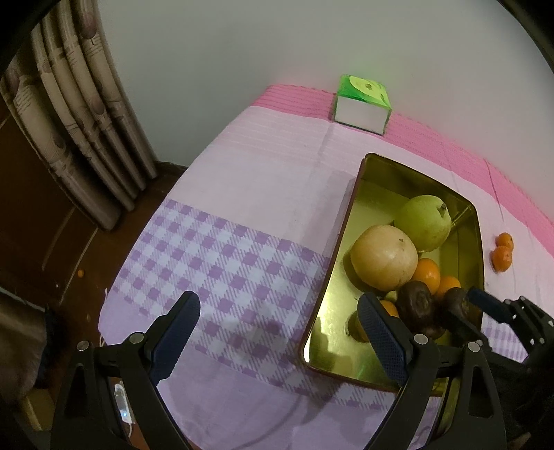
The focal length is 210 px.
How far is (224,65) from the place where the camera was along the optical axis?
1.339 ft

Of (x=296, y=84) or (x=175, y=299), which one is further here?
(x=296, y=84)

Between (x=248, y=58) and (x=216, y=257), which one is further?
(x=248, y=58)

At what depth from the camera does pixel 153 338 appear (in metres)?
0.066

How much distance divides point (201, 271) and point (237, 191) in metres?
0.105

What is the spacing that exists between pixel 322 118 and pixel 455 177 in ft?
0.881

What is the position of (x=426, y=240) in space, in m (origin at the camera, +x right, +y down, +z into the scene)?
(0.146, 0.007, 0.173)

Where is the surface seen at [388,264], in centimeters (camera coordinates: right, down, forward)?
(9.2, 2.6, 16.0)

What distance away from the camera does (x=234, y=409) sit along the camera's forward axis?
0.141m

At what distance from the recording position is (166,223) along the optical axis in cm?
23.1

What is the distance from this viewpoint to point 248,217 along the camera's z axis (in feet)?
0.766

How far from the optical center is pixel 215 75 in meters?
0.439

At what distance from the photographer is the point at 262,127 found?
31.7 cm

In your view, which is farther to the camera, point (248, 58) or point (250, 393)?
point (248, 58)

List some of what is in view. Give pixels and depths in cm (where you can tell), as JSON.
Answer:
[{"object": "green pear", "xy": [424, 222], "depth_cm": 16.9}, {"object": "gold metal tray", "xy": [332, 277]}, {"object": "pale round fruit", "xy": [383, 257], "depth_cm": 16.3}]

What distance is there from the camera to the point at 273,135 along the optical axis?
30.6 centimetres

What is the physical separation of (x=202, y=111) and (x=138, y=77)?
317mm

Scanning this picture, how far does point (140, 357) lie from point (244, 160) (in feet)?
0.870
